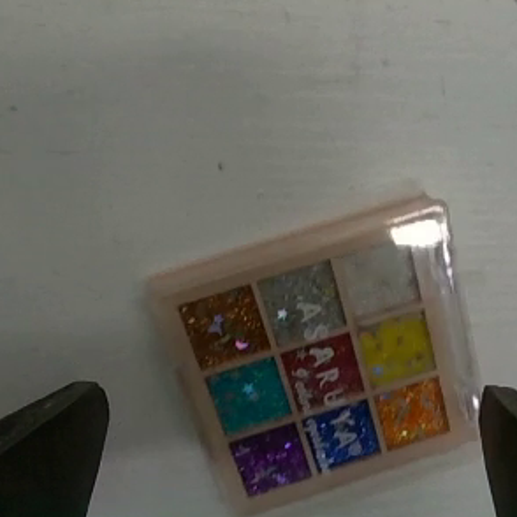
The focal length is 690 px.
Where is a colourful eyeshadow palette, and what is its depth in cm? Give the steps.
Pixel: (320, 345)
Opposite edges: (190, 399), (460, 314)
Span in pixels = sqrt((460 - 190)**2 + (399 - 314)**2) = 283 px
Physical span ~ 7.1 cm
Distance = focal length * physical span / span in pixels = 690 * 7.1 / 283 = 17.3 cm
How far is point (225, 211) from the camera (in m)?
0.16
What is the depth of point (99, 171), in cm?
15.1
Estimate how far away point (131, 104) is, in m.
0.15
